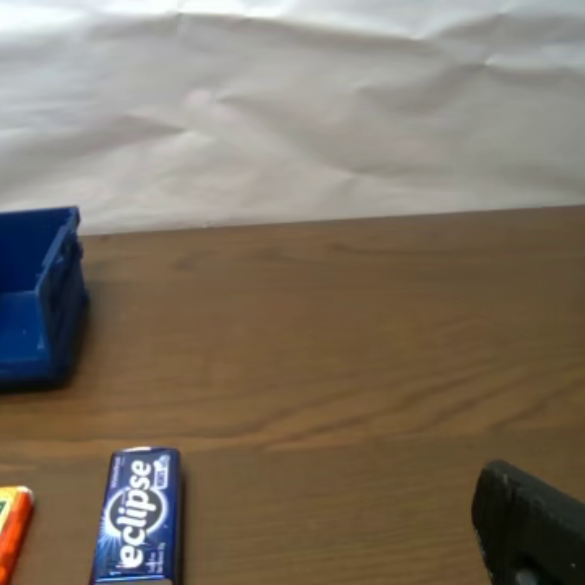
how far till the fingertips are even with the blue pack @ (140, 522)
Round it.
~4 inches

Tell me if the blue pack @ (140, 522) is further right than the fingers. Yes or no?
no

